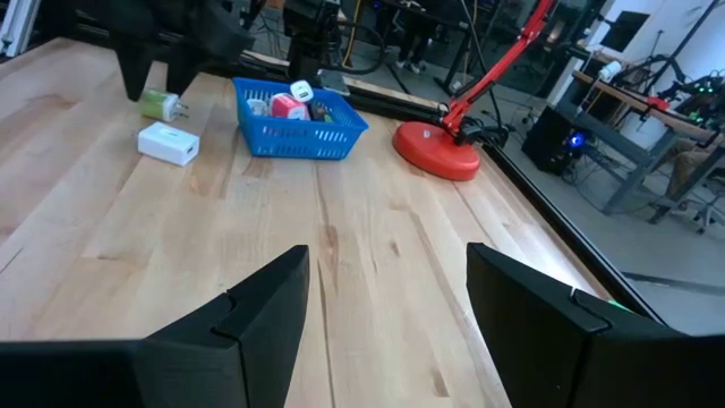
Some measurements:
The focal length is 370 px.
The white block located at (167, 143) is approximately 3.4 centimetres in width.
The white block located at (167, 143) is at a depth of 36.7 centimetres.
